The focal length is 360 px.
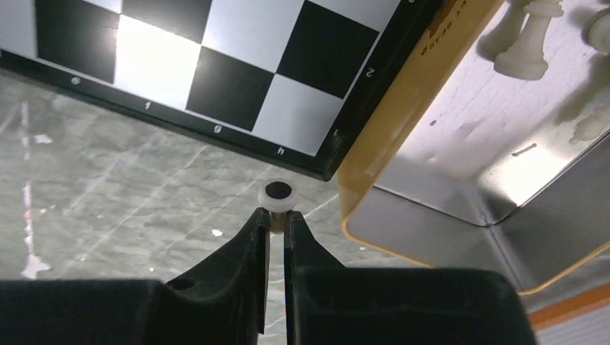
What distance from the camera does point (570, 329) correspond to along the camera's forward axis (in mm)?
303

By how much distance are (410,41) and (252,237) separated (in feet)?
0.320

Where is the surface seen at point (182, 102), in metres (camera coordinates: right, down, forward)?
(-0.055, -0.031, 0.158)

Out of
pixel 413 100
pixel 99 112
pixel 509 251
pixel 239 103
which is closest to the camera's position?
pixel 413 100

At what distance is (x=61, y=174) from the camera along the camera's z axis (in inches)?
8.12

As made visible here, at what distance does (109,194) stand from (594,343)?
1.326ft

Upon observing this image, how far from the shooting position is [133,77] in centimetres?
15.1

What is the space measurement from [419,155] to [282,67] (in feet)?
0.298

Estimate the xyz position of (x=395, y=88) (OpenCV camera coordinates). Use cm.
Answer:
(3.8, -3.5, 15.1)

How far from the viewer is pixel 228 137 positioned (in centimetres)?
17.0

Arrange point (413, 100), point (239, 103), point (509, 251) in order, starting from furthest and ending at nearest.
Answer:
1. point (509, 251)
2. point (239, 103)
3. point (413, 100)

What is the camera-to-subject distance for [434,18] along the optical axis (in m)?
0.138

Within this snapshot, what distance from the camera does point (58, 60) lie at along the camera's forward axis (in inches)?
5.74

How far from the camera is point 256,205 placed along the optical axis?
222mm

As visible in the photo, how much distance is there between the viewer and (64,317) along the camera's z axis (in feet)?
0.105

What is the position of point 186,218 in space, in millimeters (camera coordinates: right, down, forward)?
(-76, 29, 228)

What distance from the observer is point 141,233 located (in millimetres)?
238

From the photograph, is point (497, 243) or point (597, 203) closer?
point (597, 203)

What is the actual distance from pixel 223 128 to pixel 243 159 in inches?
1.37

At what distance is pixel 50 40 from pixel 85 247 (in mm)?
160

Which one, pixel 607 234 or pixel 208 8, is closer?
pixel 208 8

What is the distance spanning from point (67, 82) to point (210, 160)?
77 mm

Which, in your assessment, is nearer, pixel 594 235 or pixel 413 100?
pixel 413 100
